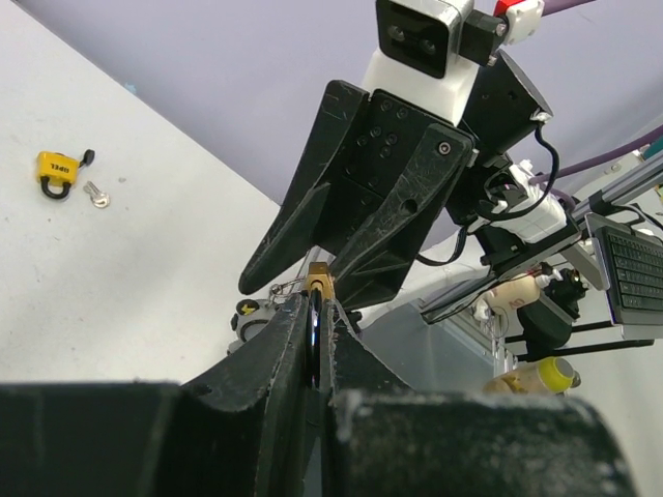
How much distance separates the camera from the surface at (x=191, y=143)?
around 0.819 m
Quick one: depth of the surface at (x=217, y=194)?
around 0.789 m
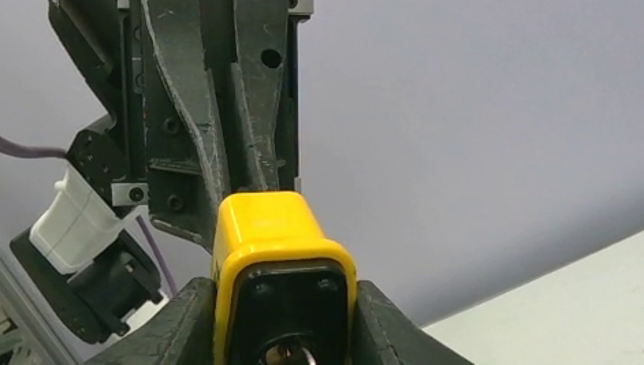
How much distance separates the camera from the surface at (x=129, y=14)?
around 0.230 m
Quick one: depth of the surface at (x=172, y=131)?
around 0.221 m
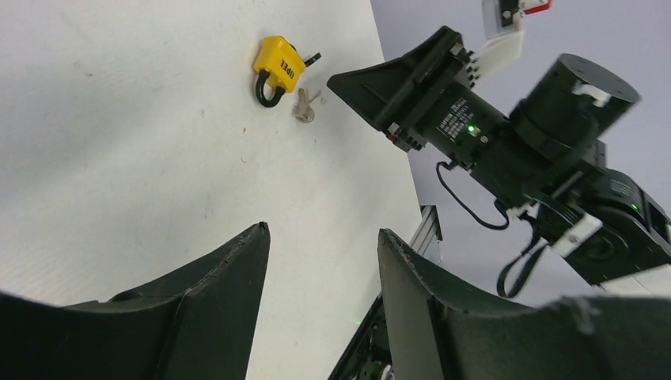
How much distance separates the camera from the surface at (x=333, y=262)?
around 0.455 m
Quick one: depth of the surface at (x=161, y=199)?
around 0.269 m
